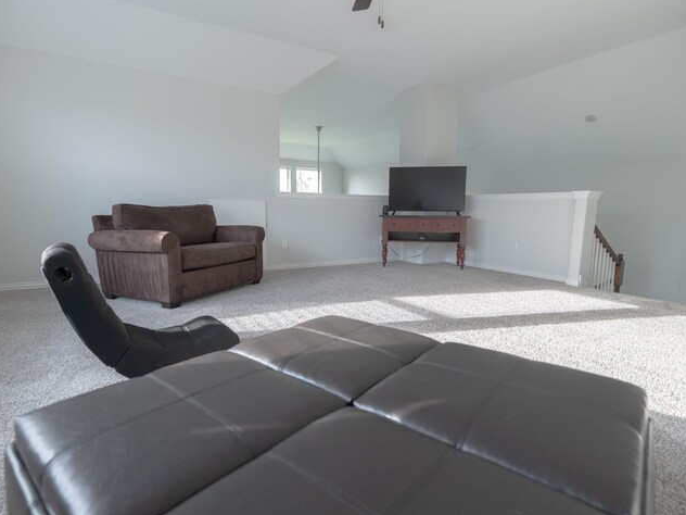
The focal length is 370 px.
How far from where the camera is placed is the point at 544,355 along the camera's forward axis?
194cm

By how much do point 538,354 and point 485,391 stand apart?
1.36 meters

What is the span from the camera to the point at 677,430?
4.24ft

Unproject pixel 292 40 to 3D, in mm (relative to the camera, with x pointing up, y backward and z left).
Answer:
(2281, -3858, 532)

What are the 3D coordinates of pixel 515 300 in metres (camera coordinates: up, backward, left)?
(-0.37, -3.18, -1.49)

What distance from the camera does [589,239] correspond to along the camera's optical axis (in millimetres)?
3900

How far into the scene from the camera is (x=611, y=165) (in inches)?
215

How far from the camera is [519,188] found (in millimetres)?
6669

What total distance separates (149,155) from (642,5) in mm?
4826

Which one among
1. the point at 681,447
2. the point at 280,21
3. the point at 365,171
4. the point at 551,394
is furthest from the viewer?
the point at 365,171

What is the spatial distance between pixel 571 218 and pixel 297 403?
164 inches

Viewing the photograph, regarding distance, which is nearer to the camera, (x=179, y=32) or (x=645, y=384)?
(x=645, y=384)

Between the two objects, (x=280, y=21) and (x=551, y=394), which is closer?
(x=551, y=394)

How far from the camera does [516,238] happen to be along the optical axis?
4588 millimetres

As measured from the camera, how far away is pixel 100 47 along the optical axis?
3421 millimetres

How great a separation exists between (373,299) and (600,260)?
2.92m

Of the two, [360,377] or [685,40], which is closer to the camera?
[360,377]

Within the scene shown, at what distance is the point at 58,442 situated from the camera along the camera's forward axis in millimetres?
632

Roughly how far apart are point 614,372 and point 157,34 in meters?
4.40

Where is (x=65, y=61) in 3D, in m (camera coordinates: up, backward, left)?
(1.82, -3.40, 2.58)

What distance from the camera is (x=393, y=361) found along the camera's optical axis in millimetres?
1020

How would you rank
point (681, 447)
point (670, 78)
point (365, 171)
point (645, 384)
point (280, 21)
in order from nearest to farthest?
point (681, 447)
point (645, 384)
point (280, 21)
point (670, 78)
point (365, 171)

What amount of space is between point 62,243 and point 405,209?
13.2 ft
